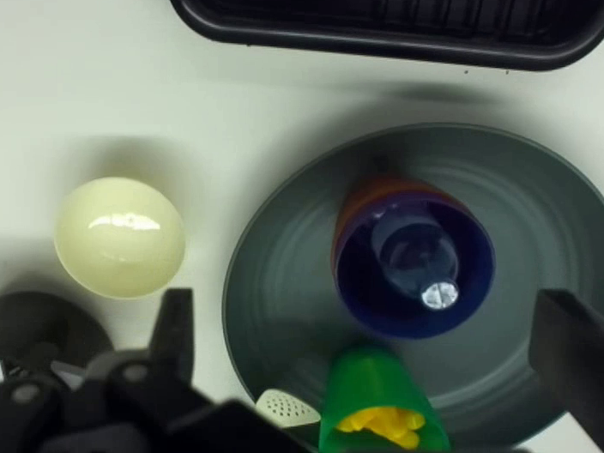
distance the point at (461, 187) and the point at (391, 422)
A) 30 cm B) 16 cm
B

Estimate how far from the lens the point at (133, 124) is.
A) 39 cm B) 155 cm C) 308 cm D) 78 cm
A

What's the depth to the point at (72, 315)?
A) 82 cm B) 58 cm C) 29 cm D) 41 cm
D

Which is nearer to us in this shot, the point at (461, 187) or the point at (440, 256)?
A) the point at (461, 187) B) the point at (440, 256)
B

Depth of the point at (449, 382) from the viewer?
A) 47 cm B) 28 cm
A

